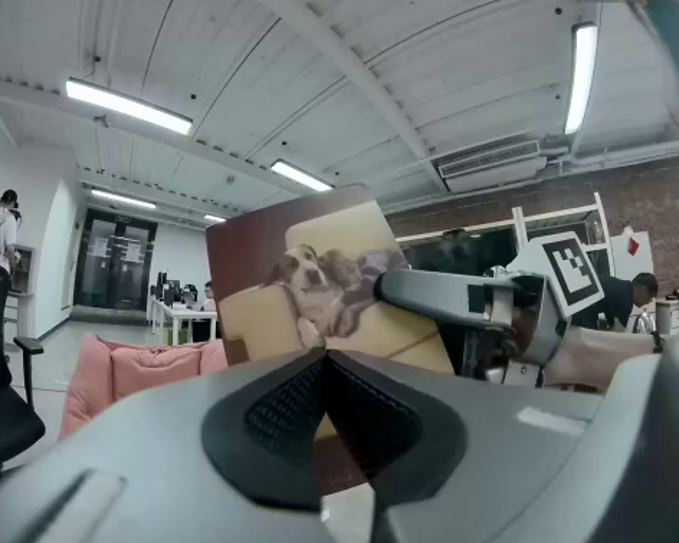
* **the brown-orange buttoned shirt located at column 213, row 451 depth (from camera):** Not in the image.
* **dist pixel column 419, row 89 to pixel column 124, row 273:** 5.55 m.
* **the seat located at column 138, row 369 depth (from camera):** 0.59 m.
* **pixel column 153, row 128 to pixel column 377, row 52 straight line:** 2.43 m.
